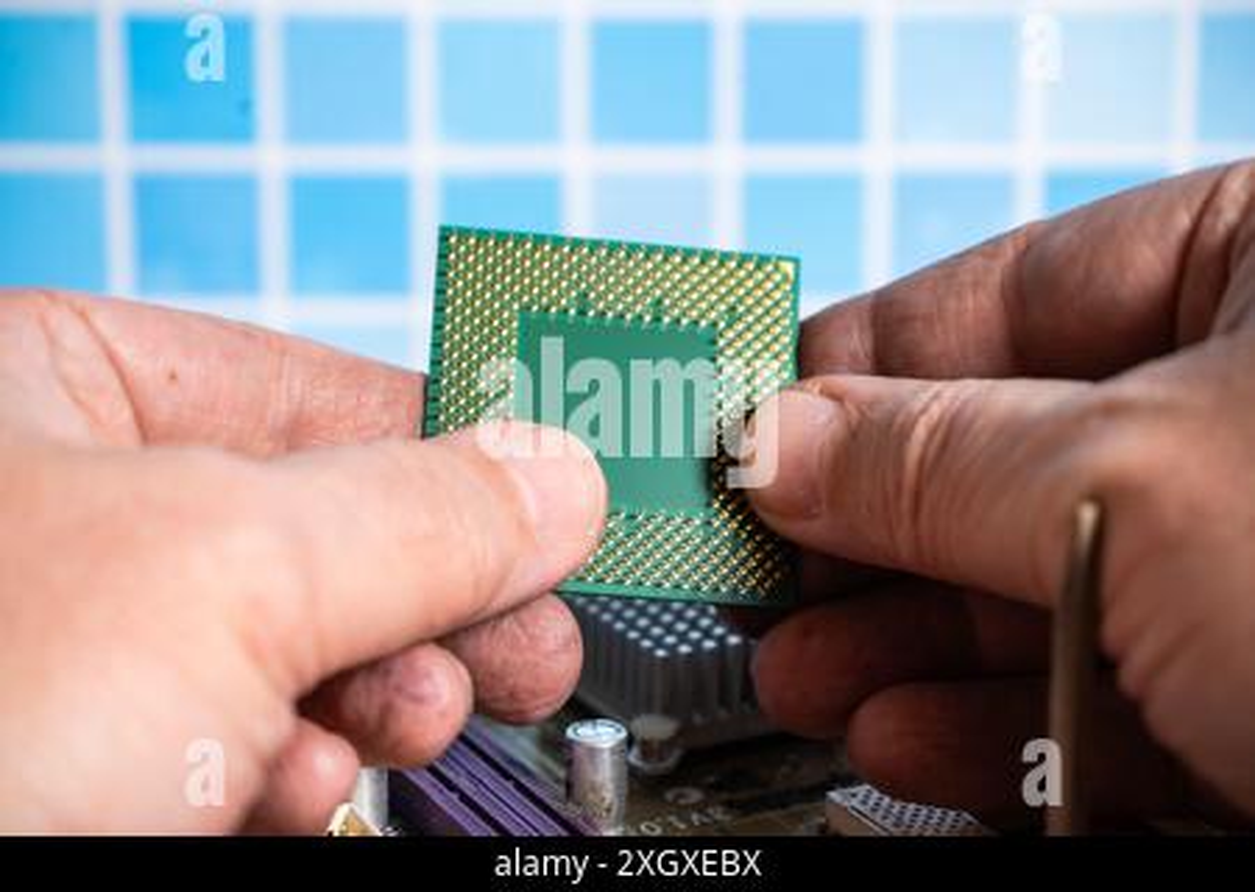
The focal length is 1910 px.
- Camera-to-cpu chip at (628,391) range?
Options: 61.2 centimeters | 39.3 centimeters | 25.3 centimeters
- 25.3 centimeters
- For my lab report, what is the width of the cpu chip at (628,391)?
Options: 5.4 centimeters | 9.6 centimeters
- 5.4 centimeters
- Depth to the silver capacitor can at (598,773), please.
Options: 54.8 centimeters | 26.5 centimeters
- 26.5 centimeters
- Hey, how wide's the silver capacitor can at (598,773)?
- 0.8 centimeters.
